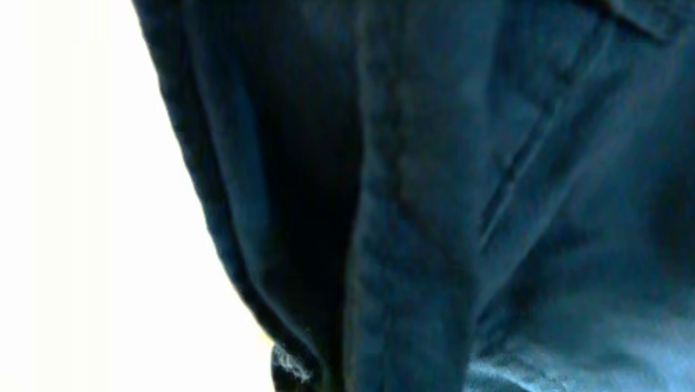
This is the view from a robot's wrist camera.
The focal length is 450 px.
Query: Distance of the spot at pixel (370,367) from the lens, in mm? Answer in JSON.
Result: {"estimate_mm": 73}
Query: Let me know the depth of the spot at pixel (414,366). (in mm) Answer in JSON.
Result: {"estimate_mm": 73}
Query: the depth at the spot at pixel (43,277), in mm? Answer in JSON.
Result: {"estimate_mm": 87}
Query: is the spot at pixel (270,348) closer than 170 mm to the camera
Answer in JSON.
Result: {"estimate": true}
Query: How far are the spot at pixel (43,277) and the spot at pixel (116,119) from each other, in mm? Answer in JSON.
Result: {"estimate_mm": 38}
